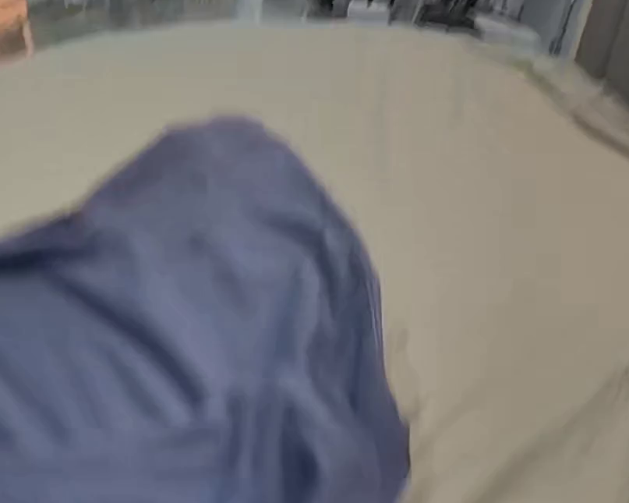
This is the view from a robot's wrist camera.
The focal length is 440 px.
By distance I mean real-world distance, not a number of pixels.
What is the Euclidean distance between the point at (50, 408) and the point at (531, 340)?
28.8 centimetres.
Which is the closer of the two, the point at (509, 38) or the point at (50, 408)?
The point at (50, 408).
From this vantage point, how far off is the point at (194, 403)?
20.7 centimetres.
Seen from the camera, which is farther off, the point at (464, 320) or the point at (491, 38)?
The point at (491, 38).
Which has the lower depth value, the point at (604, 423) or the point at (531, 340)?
The point at (604, 423).
